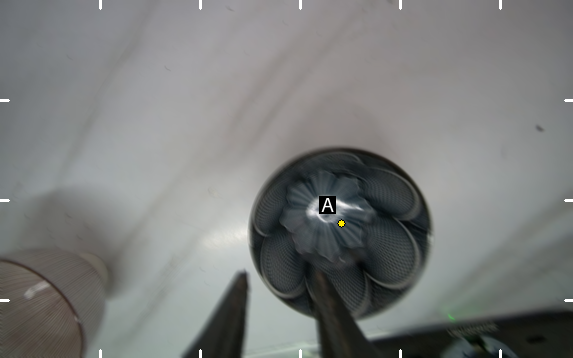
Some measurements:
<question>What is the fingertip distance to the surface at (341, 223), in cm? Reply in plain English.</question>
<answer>10.3 cm, roughly.</answer>
